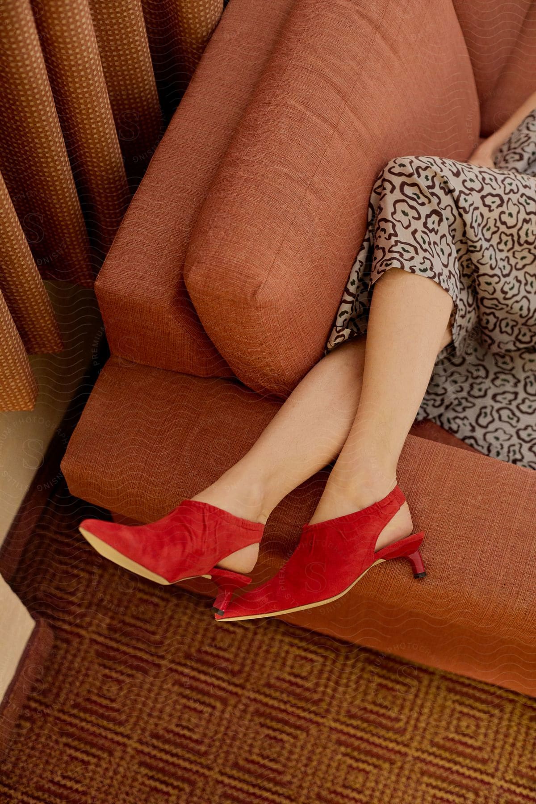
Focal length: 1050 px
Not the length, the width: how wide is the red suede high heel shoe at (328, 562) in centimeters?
8.6cm
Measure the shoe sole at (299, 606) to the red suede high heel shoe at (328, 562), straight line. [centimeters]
6.2cm
